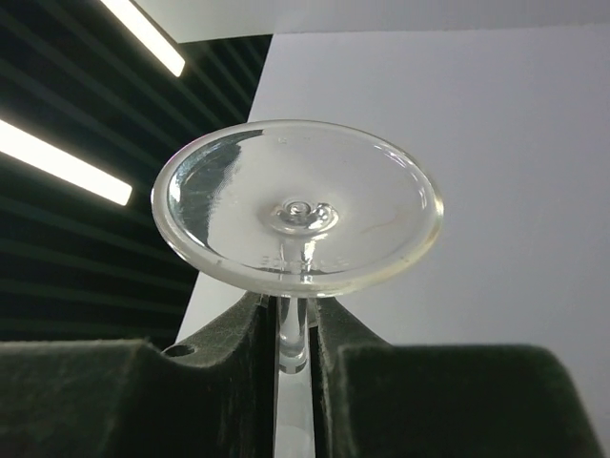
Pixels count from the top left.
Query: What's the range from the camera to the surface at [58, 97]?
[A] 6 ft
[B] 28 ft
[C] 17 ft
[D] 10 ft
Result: A
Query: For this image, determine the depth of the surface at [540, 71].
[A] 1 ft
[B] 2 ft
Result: B
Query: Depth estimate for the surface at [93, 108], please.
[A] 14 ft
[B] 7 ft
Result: B
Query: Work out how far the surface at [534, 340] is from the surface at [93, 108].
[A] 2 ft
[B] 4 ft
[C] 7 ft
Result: C
